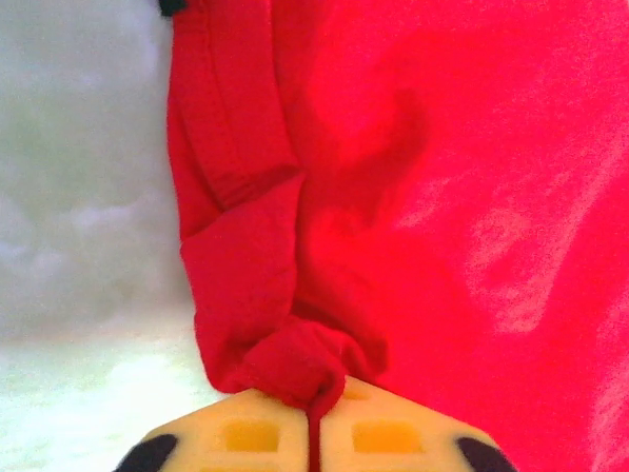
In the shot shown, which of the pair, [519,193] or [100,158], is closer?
[100,158]

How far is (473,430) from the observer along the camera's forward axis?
66 millimetres

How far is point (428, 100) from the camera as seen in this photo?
12.9 cm

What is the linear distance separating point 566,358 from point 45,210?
0.182 m

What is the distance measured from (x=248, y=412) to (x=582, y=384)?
149 mm

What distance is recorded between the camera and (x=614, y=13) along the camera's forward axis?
15.3 cm

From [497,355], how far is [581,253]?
5.6 centimetres

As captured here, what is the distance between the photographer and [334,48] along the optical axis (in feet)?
0.380

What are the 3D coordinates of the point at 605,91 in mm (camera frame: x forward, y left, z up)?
(156, -109, 54)

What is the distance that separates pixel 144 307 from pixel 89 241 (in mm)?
22

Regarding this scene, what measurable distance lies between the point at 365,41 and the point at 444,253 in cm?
7.0

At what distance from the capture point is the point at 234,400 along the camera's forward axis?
75mm

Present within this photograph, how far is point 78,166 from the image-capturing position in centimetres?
10.0

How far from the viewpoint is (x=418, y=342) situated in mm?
137

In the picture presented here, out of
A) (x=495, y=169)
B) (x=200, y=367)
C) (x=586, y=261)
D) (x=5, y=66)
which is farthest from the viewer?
(x=586, y=261)

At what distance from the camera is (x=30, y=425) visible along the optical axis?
0.101 metres

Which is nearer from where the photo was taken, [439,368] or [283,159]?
[283,159]

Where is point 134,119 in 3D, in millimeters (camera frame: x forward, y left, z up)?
(104, 46, 29)

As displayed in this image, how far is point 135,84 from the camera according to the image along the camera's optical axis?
103 mm

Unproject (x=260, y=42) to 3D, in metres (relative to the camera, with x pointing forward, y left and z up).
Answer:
(0.108, 0.014, 0.051)

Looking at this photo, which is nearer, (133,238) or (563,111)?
(133,238)

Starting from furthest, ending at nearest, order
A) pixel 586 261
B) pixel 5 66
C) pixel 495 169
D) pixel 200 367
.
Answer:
pixel 586 261, pixel 495 169, pixel 200 367, pixel 5 66
